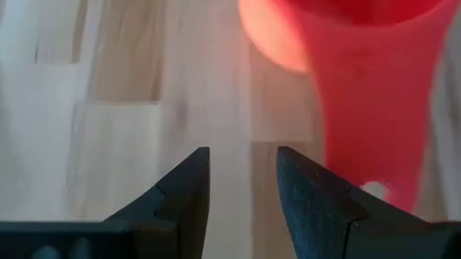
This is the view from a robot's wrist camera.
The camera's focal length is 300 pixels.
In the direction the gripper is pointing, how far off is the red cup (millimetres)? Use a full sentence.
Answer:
Moving straight along its axis, the tool tip reaches the level of the red cup after 65 millimetres.
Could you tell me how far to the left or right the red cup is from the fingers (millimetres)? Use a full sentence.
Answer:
The lateral move that lines the hand up with the red cup is 56 millimetres to the right.
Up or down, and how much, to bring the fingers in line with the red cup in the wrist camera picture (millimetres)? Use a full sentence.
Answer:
In the wrist camera image, the vertical offset of the red cup from the gripper's pointing line is 55 millimetres up.
